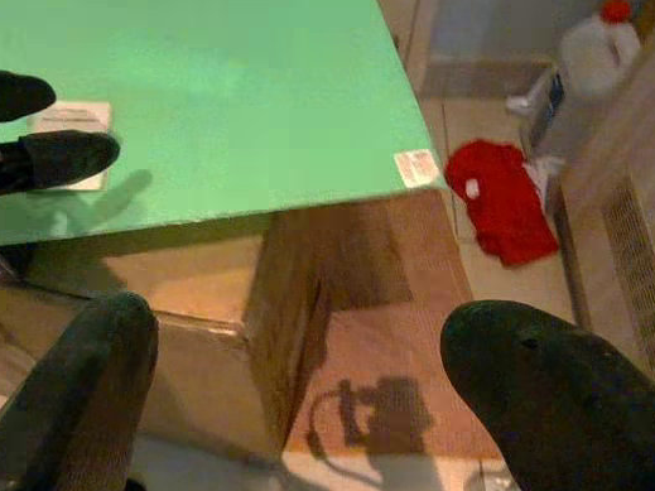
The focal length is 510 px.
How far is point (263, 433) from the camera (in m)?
0.539
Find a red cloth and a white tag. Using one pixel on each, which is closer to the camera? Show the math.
Red cloth: pixel (514, 232), depth ≈ 84.7 cm
White tag: pixel (415, 164), depth ≈ 31.2 cm
Compare the depths: 31.2 < 84.7
Answer: white tag
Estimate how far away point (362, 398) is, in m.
0.768
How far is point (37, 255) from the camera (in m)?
0.353
